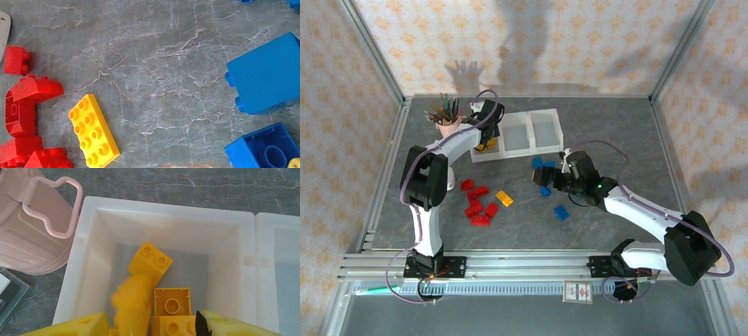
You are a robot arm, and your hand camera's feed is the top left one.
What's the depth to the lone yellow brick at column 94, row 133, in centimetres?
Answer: 26 cm, roughly.
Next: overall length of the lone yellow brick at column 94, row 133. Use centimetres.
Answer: 6 cm or so.
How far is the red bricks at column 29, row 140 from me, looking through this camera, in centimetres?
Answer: 31 cm from the camera.
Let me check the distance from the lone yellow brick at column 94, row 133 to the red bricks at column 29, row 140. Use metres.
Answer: ~0.10 m
